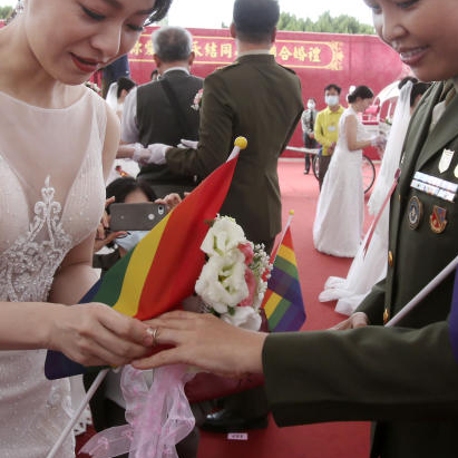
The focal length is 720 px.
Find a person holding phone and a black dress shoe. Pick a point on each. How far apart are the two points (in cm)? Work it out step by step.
Person holding phone: at (111, 385), depth ≈ 214.1 cm
Black dress shoe: at (232, 422), depth ≈ 256.4 cm
Difference across the image ≈ 43.4 cm
Depth difference = 256.4 - 214.1 = 42.3 cm
Total distance = √(difference across the image² + depth difference²) = √(43.4² + 42.3²) = 60.6 cm
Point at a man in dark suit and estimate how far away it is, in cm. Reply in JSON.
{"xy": [255, 174], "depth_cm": 252.4}
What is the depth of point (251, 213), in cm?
252.4
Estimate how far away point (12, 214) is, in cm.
120.1
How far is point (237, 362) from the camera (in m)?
1.05
